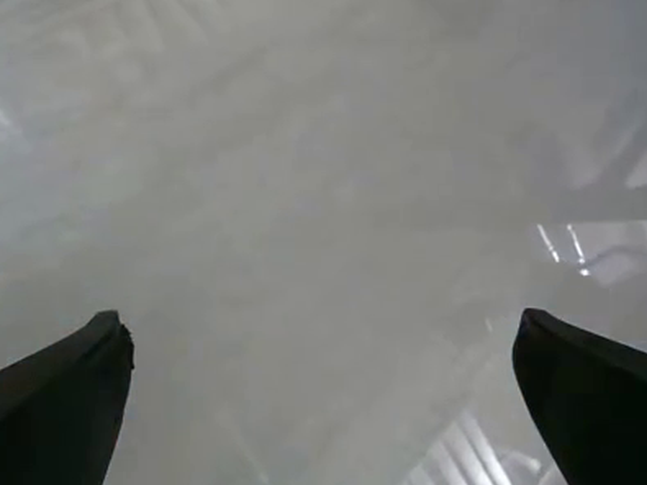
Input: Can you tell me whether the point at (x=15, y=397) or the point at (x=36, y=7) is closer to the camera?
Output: the point at (x=15, y=397)
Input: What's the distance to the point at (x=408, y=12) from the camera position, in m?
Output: approx. 0.246 m
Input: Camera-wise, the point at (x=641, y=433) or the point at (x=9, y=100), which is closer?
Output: the point at (x=641, y=433)
